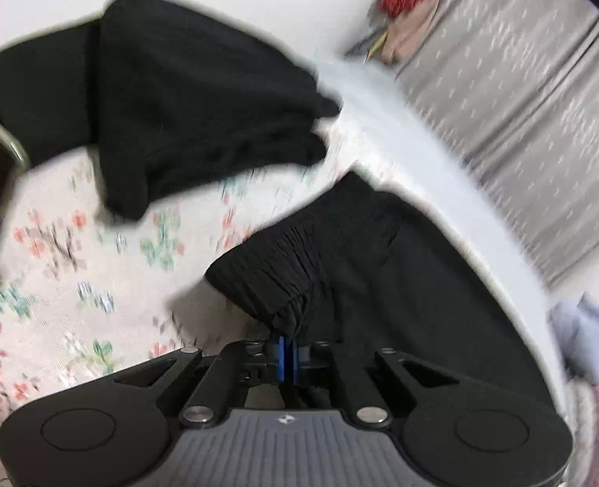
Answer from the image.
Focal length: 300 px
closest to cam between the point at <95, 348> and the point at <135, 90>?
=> the point at <95, 348>
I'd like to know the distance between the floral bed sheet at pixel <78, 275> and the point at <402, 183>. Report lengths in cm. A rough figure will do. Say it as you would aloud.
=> fifty-two centimetres
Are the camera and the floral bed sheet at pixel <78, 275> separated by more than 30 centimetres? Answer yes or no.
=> no
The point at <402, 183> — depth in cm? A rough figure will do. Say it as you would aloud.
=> fifty-two centimetres
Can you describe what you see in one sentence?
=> My gripper is over a floral-patterned sheet with black garments lying on it, and there is a grey curtain in the background.
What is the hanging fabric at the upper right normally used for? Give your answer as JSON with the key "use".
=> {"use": "covering a window to block light and give privacy"}
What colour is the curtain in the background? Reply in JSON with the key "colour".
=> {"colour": "grey"}
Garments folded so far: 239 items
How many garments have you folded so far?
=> 239 items
